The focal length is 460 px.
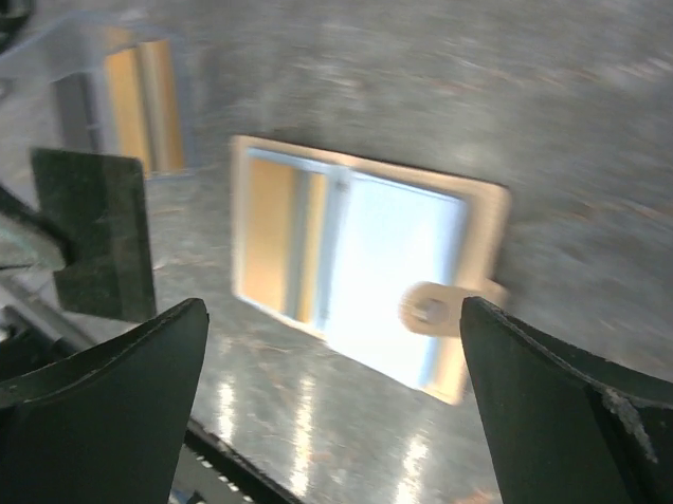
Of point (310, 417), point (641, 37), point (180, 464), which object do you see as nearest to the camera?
point (641, 37)

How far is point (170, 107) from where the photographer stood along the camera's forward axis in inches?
12.17

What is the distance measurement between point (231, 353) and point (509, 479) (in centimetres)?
24.3

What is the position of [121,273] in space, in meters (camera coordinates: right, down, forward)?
(-0.103, 0.010, 0.219)

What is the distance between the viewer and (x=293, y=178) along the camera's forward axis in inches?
9.85

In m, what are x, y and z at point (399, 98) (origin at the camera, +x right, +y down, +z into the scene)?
(0.028, -0.068, 0.204)

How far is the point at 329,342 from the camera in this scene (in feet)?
0.819

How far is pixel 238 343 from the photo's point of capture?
31.5cm

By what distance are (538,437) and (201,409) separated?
322 mm

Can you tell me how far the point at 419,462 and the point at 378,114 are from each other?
17.8 centimetres

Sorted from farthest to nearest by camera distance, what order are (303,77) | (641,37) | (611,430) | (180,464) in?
(180,464), (303,77), (641,37), (611,430)

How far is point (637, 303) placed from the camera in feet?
0.533

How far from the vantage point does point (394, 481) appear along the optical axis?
0.251 metres

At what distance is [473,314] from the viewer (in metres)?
0.138

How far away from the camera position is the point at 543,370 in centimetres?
9.0

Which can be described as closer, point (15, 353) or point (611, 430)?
point (611, 430)

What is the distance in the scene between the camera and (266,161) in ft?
0.858

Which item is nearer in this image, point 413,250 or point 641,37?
point 641,37

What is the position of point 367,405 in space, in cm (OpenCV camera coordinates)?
(1.7, 8.5, 25.2)

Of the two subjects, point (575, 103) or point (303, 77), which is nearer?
point (575, 103)

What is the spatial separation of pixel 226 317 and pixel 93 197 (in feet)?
0.448

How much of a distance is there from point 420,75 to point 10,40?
44.4 cm

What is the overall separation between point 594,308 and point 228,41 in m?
0.233
